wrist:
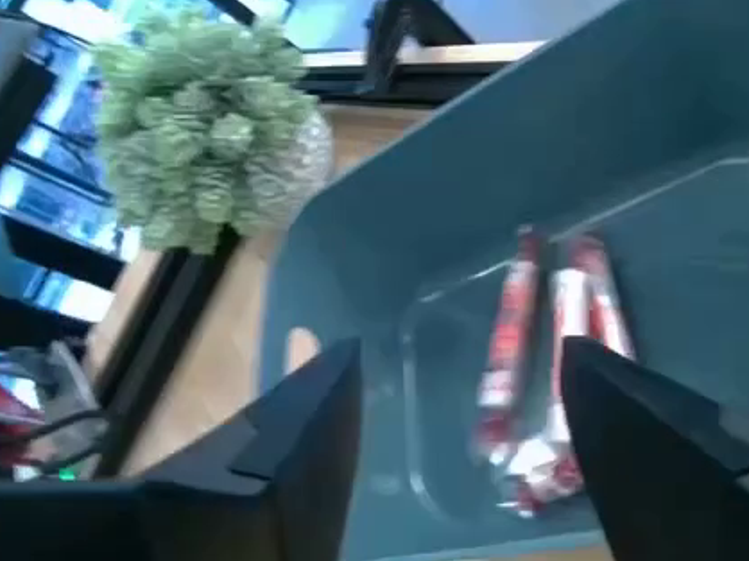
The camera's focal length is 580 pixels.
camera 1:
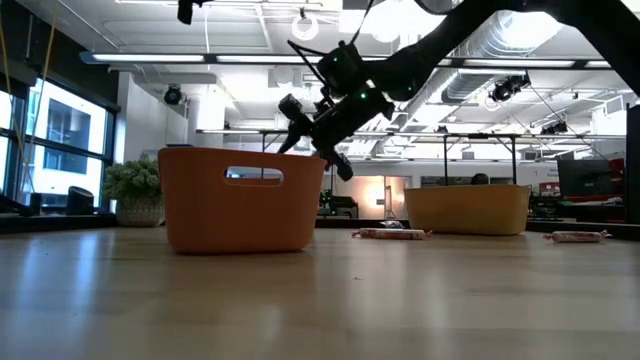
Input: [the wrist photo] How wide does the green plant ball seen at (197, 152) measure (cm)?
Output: 11.8
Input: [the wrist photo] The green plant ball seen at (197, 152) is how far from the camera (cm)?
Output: 29.8
